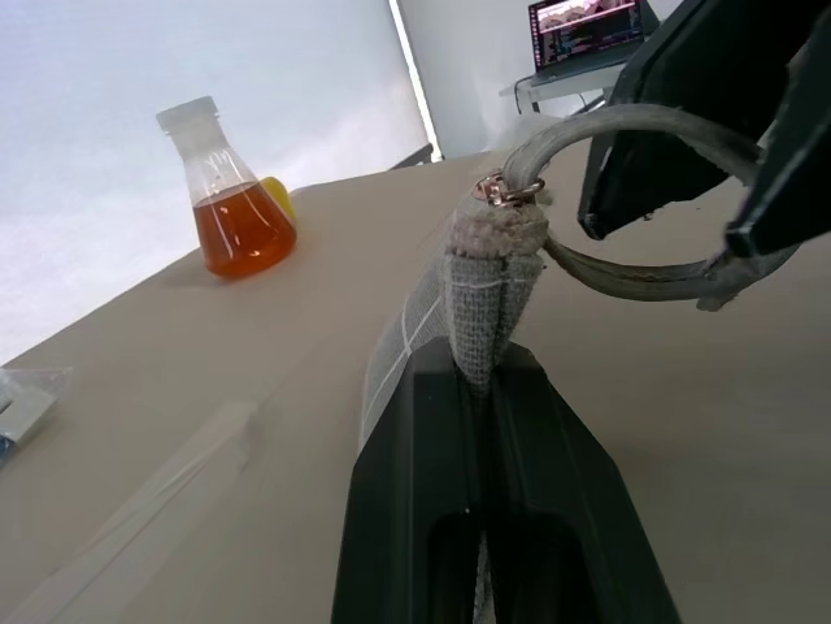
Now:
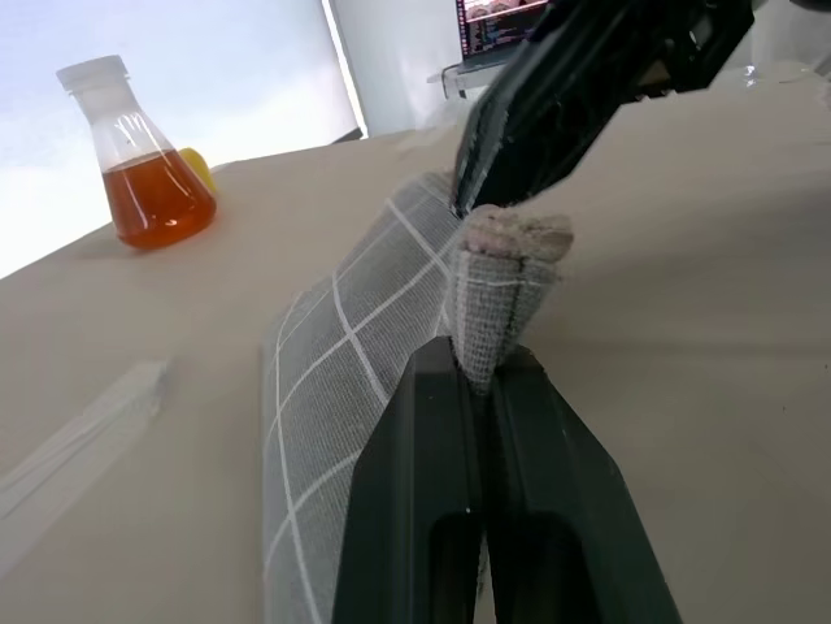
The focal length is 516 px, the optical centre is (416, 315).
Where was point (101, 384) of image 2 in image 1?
[194, 421]
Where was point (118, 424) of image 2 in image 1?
[210, 467]
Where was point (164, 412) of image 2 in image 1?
[253, 458]
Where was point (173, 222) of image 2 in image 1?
[257, 253]
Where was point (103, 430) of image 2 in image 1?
[196, 472]
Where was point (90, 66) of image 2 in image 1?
[184, 109]
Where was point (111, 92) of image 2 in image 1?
[202, 132]
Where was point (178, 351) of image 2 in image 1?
[265, 391]
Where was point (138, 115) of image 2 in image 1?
[225, 151]
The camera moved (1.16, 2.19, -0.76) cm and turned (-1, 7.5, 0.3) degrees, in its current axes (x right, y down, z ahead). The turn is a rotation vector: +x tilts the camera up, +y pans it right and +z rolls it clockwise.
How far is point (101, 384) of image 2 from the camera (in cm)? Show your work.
In image 1: (194, 421)
Lens distortion: small
With the camera's turn undone = (194, 421) rotated by (1, -7.5, -0.3) degrees = (110, 420)
Shift in y = 420 - 384 = 36 px
Pixels from centre = 420 - 315 = 105 px
Depth = (focal length × move down - pixels from centre × move ahead) / shift = (516 × 2.19 - 105 × (-0.76)) / 36 = (1130.04 - (-79.8)) / 36 = 1209.84 / 36 = 33.6 cm
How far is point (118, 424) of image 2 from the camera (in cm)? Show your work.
In image 1: (210, 467)
Lens distortion: small
With the camera's turn undone = (210, 467) rotated by (1, -7.5, -0.3) degrees = (129, 468)
Shift in y = 468 - 424 = 44 px
Pixels from centre = 468 - 315 = 153 px
Depth = (focal length × move down - pixels from centre × move ahead) / shift = (516 × 2.19 - 153 × (-0.76)) / 44 = (1130.04 - (-116.28)) / 44 = 1246.32 / 44 = 28.3 cm
